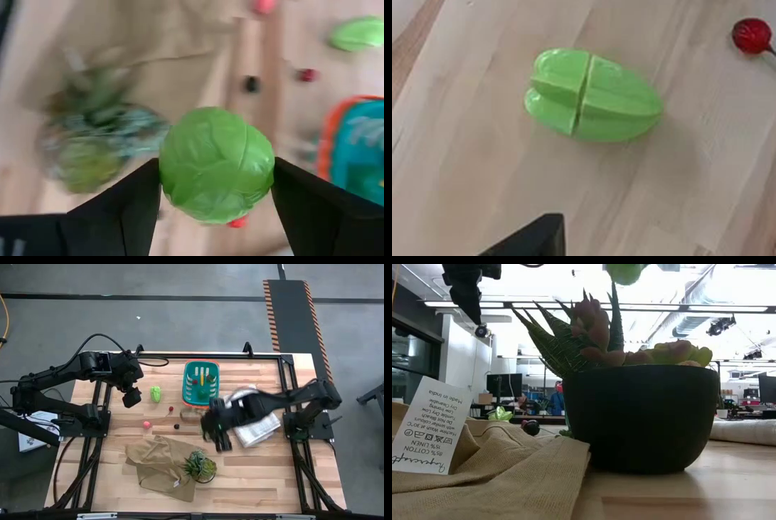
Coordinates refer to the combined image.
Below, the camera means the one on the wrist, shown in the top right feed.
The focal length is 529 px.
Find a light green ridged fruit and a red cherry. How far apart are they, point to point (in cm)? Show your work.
Light green ridged fruit: at (594, 97), depth ≈ 29.0 cm
Red cherry: at (753, 35), depth ≈ 31.6 cm
Difference across the image ≈ 10.1 cm
Depth difference = 31.6 − 29.0 = 2.6 cm
Straight-line distance = √(difference across the image² + depth difference²) = √(10.1² + 2.6²) = 10.4 cm
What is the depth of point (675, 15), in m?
0.331
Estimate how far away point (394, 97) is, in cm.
33.2
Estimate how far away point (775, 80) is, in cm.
32.9
